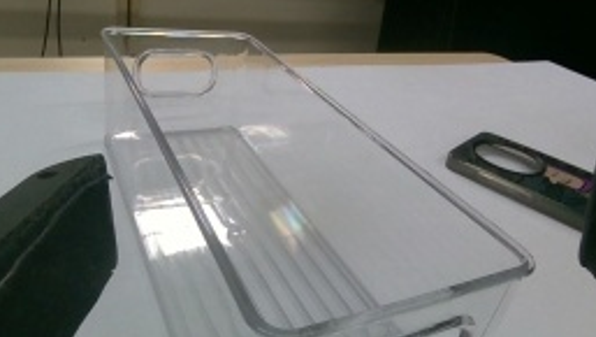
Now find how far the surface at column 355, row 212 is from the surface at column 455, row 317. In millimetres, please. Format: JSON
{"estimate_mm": 102}
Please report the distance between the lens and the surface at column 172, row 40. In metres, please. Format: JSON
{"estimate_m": 0.326}
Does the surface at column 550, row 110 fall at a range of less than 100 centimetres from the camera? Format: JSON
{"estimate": true}
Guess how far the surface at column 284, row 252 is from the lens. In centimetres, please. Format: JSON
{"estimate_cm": 26.5}
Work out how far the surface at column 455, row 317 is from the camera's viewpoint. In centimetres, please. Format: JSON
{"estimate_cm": 15.5}
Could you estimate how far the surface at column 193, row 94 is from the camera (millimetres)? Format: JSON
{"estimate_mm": 348}
